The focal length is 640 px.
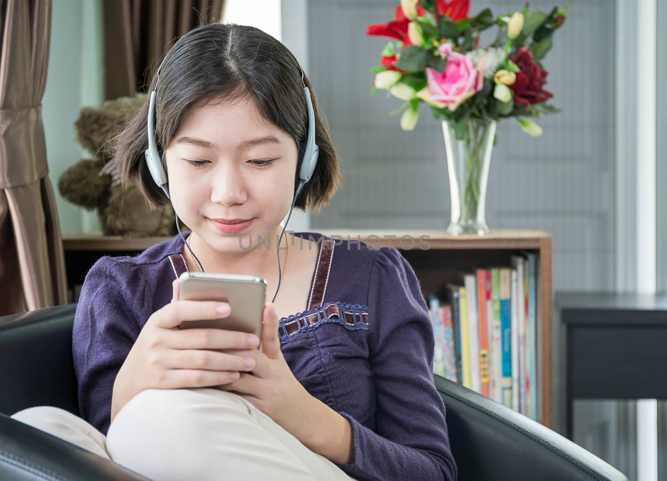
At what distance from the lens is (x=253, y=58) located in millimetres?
816

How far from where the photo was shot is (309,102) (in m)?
0.86

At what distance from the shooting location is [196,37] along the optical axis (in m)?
0.83

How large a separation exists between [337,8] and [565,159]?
0.96 meters

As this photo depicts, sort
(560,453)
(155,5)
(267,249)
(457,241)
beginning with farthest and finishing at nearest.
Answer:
(155,5) → (457,241) → (267,249) → (560,453)

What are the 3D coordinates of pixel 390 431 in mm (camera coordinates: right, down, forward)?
(77, 258, 864)

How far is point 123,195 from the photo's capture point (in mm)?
1592

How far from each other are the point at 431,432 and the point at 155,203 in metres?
0.55

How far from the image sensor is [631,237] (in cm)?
215

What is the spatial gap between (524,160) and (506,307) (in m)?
0.81

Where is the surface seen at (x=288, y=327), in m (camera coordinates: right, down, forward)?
(-0.06, 0.12, 0.88)

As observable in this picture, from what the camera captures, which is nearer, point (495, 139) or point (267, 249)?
point (267, 249)

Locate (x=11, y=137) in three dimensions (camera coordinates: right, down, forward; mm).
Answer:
(-633, -204, 1260)

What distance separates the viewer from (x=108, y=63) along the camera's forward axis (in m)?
1.96

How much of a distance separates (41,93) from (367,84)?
1.17m

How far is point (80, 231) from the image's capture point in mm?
2004

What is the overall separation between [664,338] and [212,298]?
1331mm

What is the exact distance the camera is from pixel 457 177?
1610 mm

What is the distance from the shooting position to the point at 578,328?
1.57 metres

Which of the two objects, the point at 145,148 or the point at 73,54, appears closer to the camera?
the point at 145,148

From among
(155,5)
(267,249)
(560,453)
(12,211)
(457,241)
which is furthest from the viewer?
(155,5)

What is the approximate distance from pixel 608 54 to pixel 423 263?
107cm
